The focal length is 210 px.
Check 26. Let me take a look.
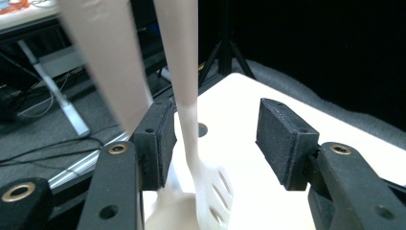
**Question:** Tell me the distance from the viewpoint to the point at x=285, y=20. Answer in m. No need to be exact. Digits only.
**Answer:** 1.2

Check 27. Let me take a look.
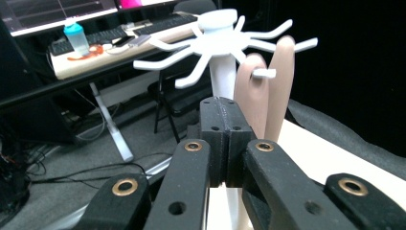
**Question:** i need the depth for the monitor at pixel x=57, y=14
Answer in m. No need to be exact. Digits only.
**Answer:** 1.2

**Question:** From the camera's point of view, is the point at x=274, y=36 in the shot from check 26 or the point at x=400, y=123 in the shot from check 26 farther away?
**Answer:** point at x=274, y=36 in the shot from check 26

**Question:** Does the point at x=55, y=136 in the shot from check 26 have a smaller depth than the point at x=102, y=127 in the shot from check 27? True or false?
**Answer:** true

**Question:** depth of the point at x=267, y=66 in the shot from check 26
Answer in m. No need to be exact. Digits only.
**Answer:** 1.5

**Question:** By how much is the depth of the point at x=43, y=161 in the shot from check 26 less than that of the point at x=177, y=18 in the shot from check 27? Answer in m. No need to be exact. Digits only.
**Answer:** 0.4

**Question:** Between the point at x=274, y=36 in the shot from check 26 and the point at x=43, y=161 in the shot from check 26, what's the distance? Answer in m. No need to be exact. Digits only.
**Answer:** 1.6

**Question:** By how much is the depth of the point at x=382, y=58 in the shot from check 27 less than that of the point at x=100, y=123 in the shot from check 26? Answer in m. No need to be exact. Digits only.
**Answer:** 0.4

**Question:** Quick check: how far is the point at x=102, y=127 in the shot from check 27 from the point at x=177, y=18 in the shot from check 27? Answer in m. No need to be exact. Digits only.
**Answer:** 1.1

